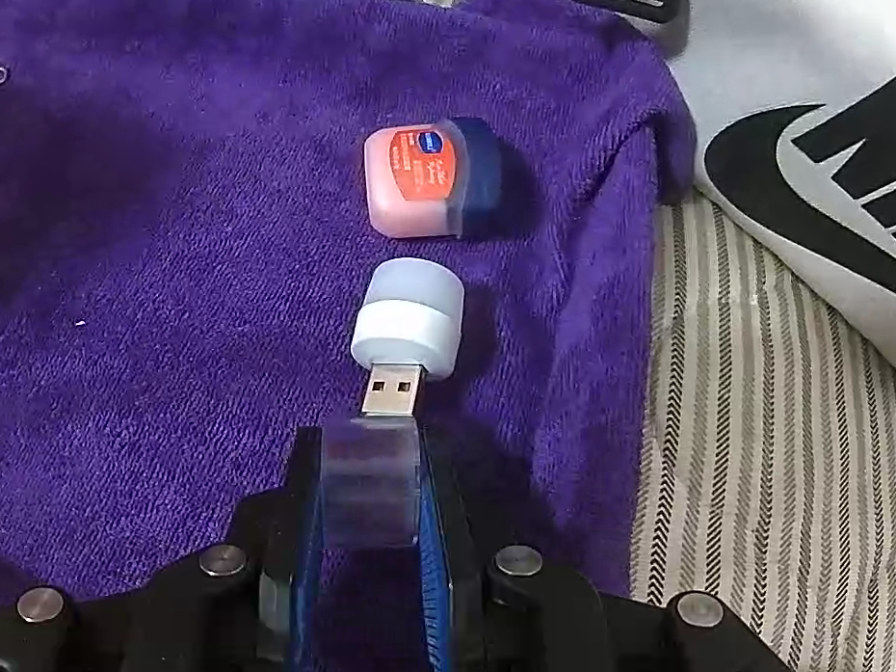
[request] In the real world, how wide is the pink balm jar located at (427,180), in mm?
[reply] The pink balm jar located at (427,180): about 37 millimetres.
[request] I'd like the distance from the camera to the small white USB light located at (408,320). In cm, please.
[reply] Maybe 12.3 centimetres.
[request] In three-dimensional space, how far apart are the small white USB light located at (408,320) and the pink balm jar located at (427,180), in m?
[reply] I get 0.043 metres.
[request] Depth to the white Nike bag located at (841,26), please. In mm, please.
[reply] About 95 millimetres from the camera.
